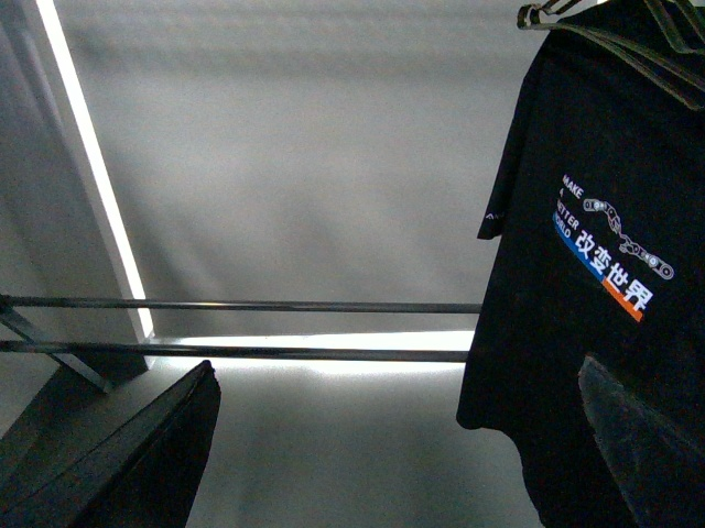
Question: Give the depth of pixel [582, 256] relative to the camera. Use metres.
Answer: 0.587

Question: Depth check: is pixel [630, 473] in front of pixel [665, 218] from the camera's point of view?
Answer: Yes.

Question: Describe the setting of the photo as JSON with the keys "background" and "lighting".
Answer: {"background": "plain grey panels", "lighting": "dim, with bright white strips"}

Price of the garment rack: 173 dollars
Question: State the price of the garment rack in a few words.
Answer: 173 dollars

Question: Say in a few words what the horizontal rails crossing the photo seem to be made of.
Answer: Dark, shiny metal

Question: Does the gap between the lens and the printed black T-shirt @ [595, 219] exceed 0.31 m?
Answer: Yes.

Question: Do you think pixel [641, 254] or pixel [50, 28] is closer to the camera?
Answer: pixel [641, 254]

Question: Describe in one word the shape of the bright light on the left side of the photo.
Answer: Strip

